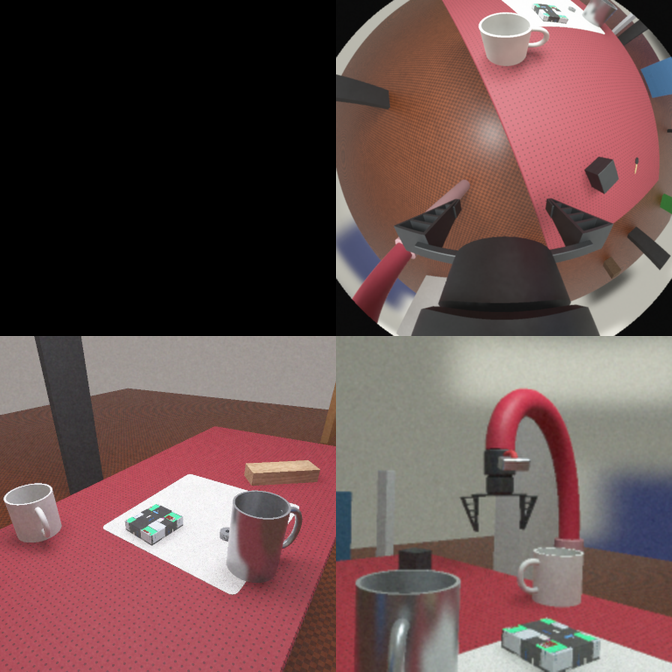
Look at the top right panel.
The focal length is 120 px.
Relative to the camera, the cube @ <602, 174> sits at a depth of 17 cm.
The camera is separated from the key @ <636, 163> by 20 cm.
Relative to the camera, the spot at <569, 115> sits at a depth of 19 cm.
